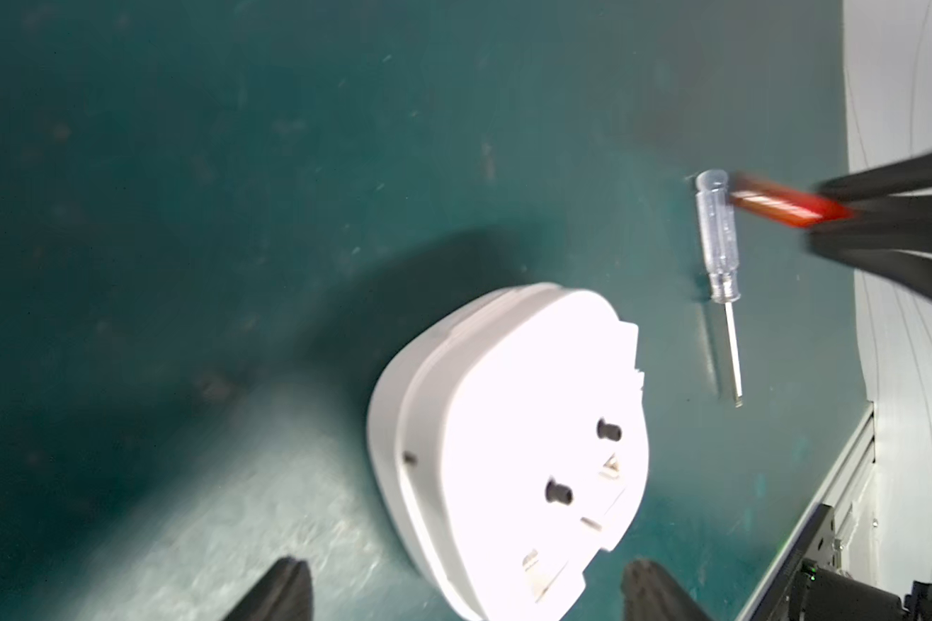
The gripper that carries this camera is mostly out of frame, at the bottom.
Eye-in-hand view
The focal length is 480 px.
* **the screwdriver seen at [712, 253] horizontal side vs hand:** Right.
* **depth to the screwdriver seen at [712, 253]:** 27.9 centimetres.
